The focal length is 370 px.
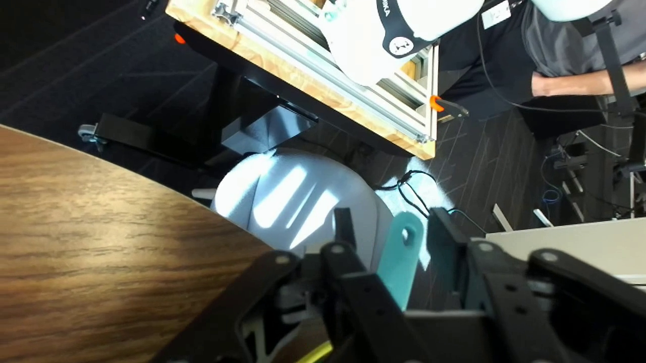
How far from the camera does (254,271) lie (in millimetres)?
111

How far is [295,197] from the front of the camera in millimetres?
1005

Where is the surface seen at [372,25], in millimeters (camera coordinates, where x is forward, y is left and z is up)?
(569, -71, 244)

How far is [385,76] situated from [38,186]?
594 mm

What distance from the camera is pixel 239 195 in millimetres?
896

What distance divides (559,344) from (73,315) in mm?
173

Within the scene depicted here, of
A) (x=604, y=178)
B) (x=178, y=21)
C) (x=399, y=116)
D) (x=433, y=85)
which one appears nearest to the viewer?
(x=178, y=21)

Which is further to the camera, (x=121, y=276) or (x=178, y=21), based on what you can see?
(x=178, y=21)

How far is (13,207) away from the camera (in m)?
0.15

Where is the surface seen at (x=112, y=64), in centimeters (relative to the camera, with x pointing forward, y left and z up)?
(112.2, 64.7, 36.2)

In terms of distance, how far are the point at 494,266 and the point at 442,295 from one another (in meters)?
2.00

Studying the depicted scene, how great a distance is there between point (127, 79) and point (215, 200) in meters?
0.58

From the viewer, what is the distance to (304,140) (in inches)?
60.79

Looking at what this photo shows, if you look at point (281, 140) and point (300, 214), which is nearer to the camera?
point (281, 140)

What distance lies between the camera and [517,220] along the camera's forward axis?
2.60 meters

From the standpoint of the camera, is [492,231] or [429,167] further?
[492,231]

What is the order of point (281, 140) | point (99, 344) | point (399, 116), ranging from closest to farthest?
1. point (99, 344)
2. point (399, 116)
3. point (281, 140)

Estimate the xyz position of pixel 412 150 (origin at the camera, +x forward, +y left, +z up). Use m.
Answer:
(0.819, -0.191, 0.073)

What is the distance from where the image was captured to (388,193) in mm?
1805

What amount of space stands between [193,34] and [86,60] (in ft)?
2.36

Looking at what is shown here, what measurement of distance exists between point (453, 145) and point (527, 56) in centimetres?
114.9

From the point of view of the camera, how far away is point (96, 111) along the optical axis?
1073 mm

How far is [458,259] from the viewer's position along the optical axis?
0.14 meters
